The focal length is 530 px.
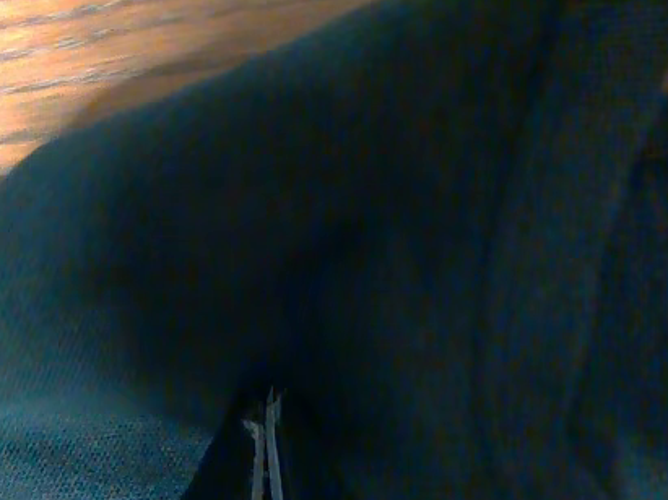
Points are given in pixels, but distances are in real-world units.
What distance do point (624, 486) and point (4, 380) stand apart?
0.383 ft

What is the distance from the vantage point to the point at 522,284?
0.095 meters

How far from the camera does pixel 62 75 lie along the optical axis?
8.5 centimetres

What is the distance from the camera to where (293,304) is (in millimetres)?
97

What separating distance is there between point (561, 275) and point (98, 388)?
0.284 feet

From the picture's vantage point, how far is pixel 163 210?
0.092 meters

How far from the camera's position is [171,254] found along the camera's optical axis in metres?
0.094

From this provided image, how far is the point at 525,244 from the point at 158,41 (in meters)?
0.071

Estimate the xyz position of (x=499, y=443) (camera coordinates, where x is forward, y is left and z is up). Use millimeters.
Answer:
(101, -29, -35)

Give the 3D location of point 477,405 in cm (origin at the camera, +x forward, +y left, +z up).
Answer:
(9.9, -2.5, -2.8)

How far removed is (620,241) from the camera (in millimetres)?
94

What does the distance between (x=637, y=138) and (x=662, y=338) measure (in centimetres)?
3.4

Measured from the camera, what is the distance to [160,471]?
3.88 inches

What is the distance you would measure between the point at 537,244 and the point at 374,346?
1.28 inches

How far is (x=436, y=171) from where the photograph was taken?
0.302 feet

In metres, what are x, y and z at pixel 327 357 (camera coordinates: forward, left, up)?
(0.097, 0.001, -0.020)

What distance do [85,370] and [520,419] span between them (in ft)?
0.265

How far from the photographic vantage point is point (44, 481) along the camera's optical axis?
0.322ft
